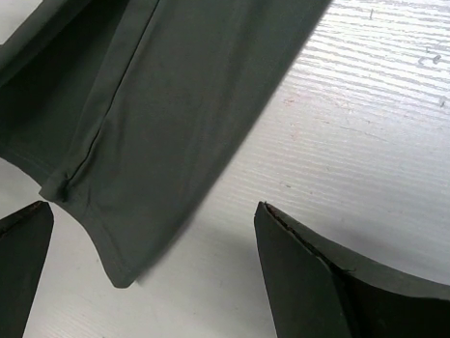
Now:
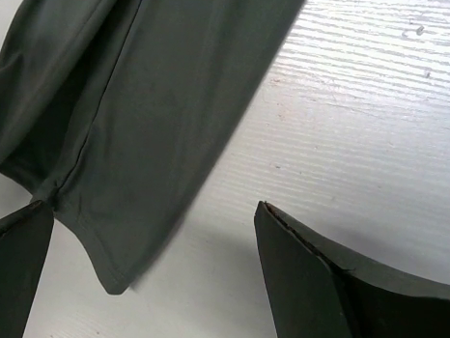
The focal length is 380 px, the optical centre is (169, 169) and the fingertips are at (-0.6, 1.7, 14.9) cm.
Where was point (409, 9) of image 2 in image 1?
[427, 37]
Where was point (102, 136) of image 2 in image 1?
[115, 130]
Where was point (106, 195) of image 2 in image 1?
[115, 190]
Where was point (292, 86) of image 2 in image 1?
[305, 107]
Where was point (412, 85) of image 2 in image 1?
[426, 113]
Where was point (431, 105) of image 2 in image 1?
[444, 134]
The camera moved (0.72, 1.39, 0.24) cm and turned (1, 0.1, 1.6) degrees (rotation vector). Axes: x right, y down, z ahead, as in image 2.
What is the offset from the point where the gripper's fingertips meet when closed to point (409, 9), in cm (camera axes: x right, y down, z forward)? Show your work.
Match in image 1: (427, 37)
Lens distortion: small
Corrected for the turn = (427, 37) rotated by (-1, -0.1, -1.6) degrees = (421, 37)
Parallax in y = 37 - 9 = 28 px
Pixels from centre = 37 - 169 = -132 px
Depth = (focal length × move down - pixels from centre × move ahead) / parallax = (380 × 1.39 - (-132) × 0.24) / 28 = (528.2 - (-31.68)) / 28 = 559.88 / 28 = 20.0 cm
Right of the camera ≈ 12.9 cm
Down from the camera ≈ -8.6 cm
Offset = (right, down, depth) - fingertips = (12.9, -8.6, 20.0) - (-0.6, 1.7, 14.9) = (13.5, -10.3, 5.1) cm
Between the fingers? no
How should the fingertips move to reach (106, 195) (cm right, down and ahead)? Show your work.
Match in image 1: (115, 190)
Lens distortion: small
Corrected for the turn = (115, 190) rotated by (-1, -0.1, -1.6) degrees = (115, 198)
Parallax in x = 115 - 106 = 9 px, too small to triangulate
Depth by eye ≈ 30.2 cm
Right of the camera = (x - centre x) × depth / focal length = (106 - 169) × 30.2 / 380 = -5.0 cm
Down from the camera = (y - centre y) × depth / focal length = (195 - 169) × 30.2 / 380 = 2.1 cm
Offset = (right, down, depth) - fingertips = (-5.0, 2.1, 30.2) - (-0.6, 1.7, 14.9) = (-4.4, 0.4, 15.3) cm
Between the fingers? no
